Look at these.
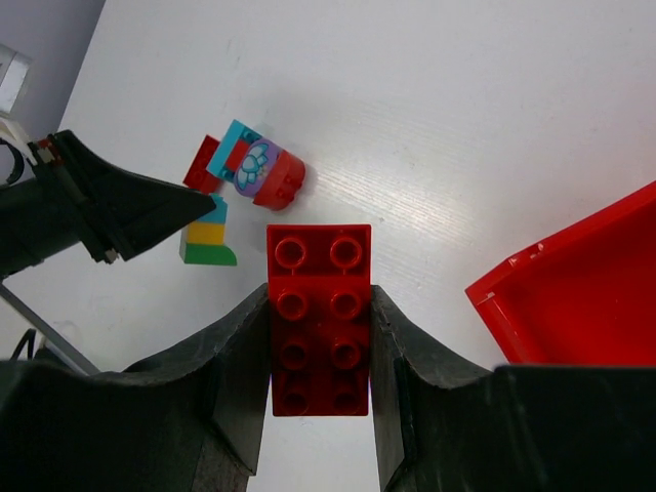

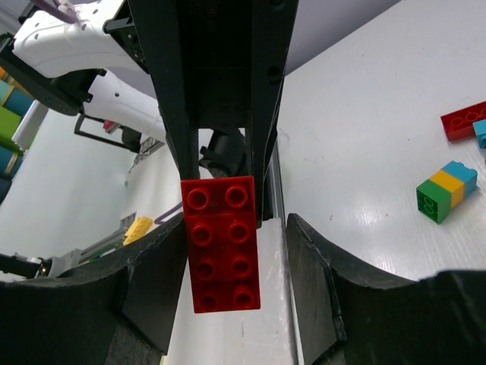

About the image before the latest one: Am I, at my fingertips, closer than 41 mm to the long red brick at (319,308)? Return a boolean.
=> True
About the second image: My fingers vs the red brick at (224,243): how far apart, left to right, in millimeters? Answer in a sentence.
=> Seen from the wrist camera, the red brick at (224,243) is offset from the fingertips by 5 mm to the left.
